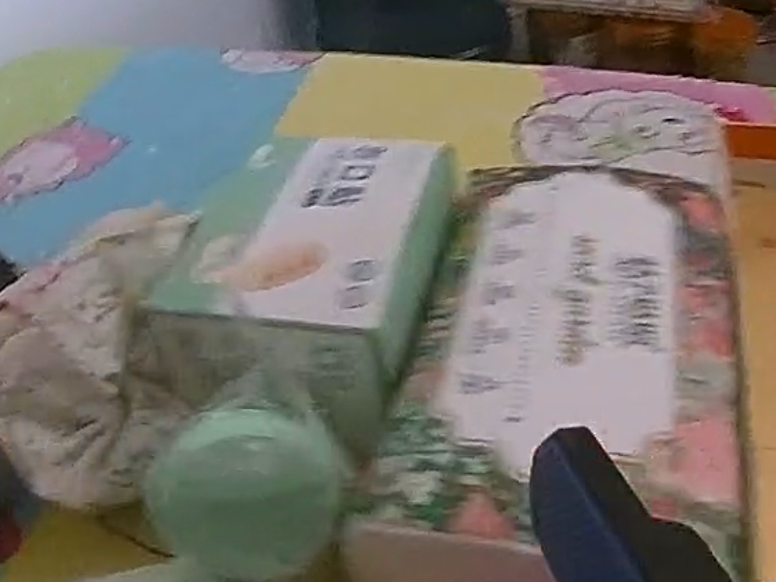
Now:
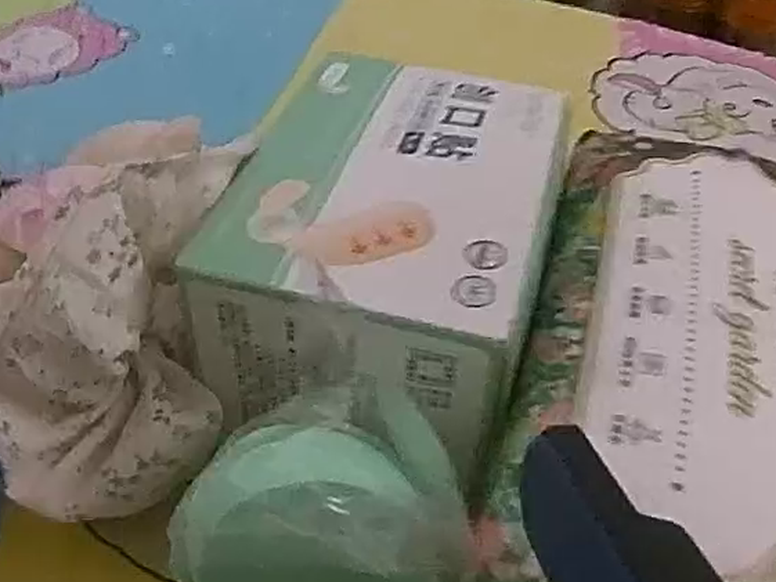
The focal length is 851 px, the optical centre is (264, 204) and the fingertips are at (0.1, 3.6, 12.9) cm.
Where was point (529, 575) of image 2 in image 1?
[398, 492]
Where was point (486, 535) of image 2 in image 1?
[371, 467]
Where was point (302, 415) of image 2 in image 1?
[228, 396]
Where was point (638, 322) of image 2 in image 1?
[491, 306]
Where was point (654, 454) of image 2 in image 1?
[495, 398]
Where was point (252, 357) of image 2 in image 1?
[206, 369]
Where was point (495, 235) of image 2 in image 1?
[372, 255]
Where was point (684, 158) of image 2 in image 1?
[548, 178]
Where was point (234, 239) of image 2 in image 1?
[182, 282]
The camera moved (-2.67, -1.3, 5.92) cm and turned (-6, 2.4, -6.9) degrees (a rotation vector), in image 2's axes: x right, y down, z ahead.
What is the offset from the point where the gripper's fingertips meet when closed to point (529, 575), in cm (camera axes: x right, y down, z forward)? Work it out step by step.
In image 1: (398, 492)
Lens distortion: too large to triangulate
Estimated depth ≈ 11.9 cm
Right of the camera ≈ 4.1 cm
Down from the camera ≈ 5.8 cm
Offset = (right, down, depth) - fingertips = (4.1, 5.8, 11.9) - (0.1, 3.6, 12.9) = (4.0, 2.2, -1.0) cm
Between the fingers? maybe
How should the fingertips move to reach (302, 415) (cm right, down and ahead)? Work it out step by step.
In image 1: (228, 396)
Lens distortion: small
With the camera's turn undone = (228, 396) rotated by (6, -2.4, 6.9) degrees = (176, 297)
Parallax in x = 176 - 302 = -126 px
Pixels from centre = 176 - 264 = -88 px
Depth = (focal length * move right - pixels from centre * move ahead) / parallax = (851 * (-2.67) - (-88) * 5.92) / (-126) = (-2272.17 - (-520.96)) / (-126) = -1751.21 / (-126) = 13.9 cm
Right of the camera = (x - centre x) * depth / focal length = (302 - 264) * 13.9 / 851 = 0.6 cm
Down from the camera = (y - centre y) * depth / focal length = (415 - 204) * 13.9 / 851 = 3.4 cm
Offset = (right, down, depth) - fingertips = (0.6, 3.4, 13.9) - (0.1, 3.6, 12.9) = (0.5, -0.2, 1.0) cm
Between the fingers? maybe
